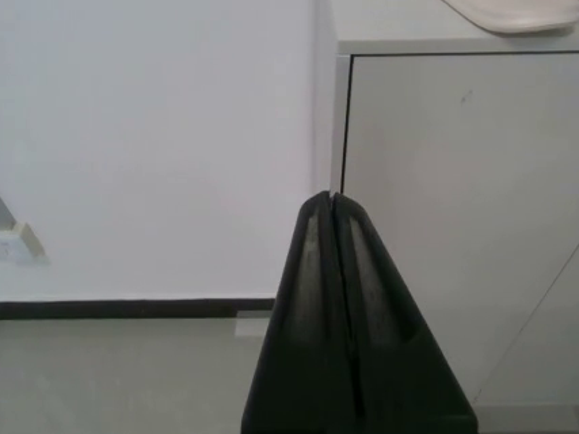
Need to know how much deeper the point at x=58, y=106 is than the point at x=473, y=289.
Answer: about 12.4 centimeters
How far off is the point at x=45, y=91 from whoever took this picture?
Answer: about 56.9 centimeters
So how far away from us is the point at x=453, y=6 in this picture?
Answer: about 27.4 centimeters
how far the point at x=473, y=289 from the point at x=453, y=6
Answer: about 29.2 centimeters
